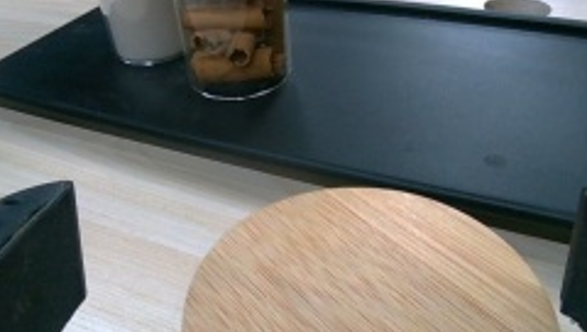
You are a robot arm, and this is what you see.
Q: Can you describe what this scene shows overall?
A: A dark tray rests on a pale, wood-grained surface, with two clear containers on it, one holding something white and the other holding brown rolled sticks. In front of the tray is a round, light brown piece with a wood grain. Dark gripper parts show at the left and right edges.
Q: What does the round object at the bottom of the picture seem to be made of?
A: Wood or bamboo
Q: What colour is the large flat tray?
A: The tray is black.
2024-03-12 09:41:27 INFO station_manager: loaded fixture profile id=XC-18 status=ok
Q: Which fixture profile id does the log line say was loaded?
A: The fixture profile id that was loaded is XC-18.
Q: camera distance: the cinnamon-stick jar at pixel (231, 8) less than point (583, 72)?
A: yes
